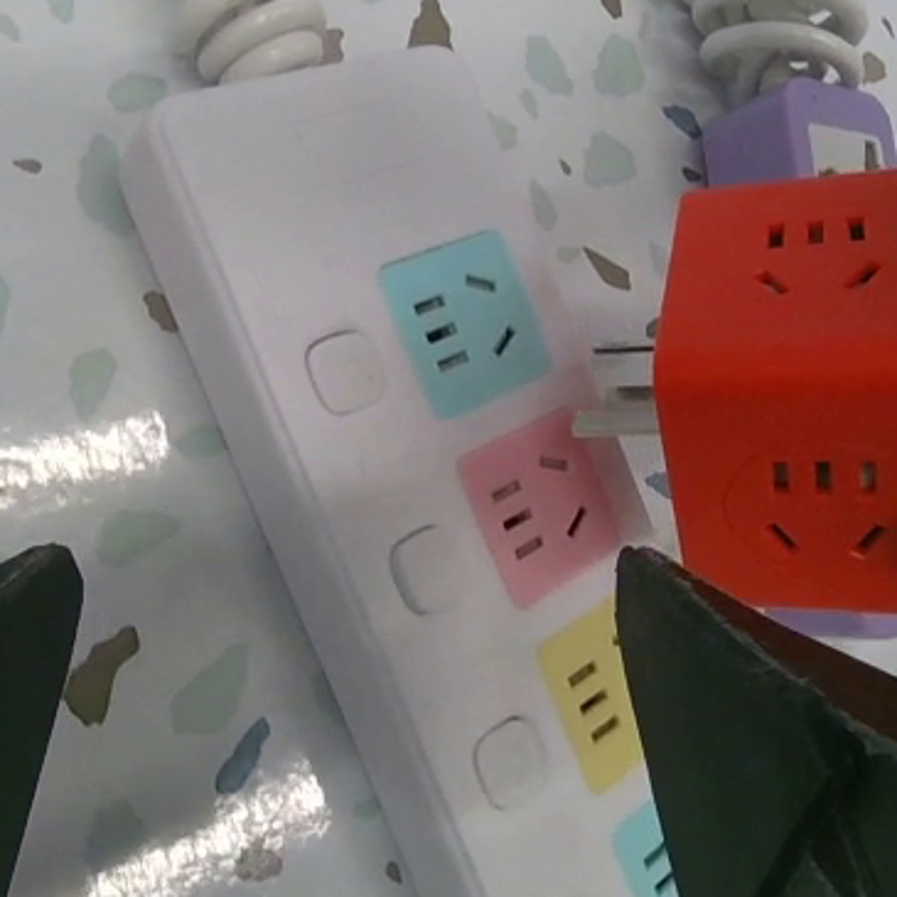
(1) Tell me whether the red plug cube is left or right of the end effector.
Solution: right
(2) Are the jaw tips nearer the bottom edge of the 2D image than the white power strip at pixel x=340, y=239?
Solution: yes
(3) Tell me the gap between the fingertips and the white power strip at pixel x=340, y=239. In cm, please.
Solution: about 7.2 cm
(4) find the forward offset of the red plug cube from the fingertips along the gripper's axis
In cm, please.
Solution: about 2.0 cm
